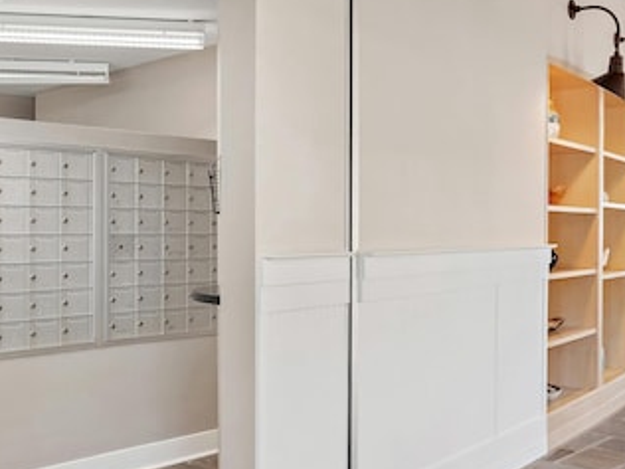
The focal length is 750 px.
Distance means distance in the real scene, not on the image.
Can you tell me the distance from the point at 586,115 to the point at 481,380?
2.00 m

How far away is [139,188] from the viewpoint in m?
3.95

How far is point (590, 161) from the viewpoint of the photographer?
451 cm

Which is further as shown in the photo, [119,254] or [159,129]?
[159,129]

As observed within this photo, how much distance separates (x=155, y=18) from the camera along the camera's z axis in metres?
4.01

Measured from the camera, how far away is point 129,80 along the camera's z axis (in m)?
5.22

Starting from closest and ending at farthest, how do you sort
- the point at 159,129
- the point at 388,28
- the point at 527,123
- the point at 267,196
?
the point at 267,196, the point at 388,28, the point at 527,123, the point at 159,129

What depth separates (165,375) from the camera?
4.03 meters

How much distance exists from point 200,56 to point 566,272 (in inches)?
100

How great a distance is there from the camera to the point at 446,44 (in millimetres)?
3171

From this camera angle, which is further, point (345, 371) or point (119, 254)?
point (119, 254)

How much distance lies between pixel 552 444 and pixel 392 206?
1.96 metres

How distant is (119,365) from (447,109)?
208 cm

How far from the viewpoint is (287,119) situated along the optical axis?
2.43 meters

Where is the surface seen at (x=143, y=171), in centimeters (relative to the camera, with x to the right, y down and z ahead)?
(-89, -33, 396)

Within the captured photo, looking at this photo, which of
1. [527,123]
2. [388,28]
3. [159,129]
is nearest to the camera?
[388,28]

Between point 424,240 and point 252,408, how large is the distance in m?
1.06

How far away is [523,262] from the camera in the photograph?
12.1ft

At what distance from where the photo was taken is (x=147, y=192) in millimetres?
3982

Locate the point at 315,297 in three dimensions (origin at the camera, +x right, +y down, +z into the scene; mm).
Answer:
(11, 211, 2508)

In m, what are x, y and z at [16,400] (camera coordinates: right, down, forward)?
(-1.35, 0.76, 3.47)

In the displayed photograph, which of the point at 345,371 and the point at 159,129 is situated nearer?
the point at 345,371

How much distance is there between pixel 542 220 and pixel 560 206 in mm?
306
